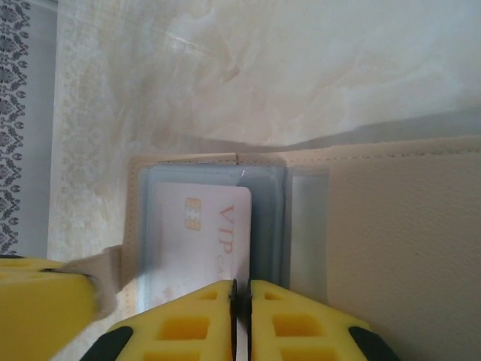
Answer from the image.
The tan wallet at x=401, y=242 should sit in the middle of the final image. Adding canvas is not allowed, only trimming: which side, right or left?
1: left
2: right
1
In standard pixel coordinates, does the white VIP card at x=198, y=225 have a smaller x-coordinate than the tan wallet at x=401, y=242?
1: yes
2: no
1
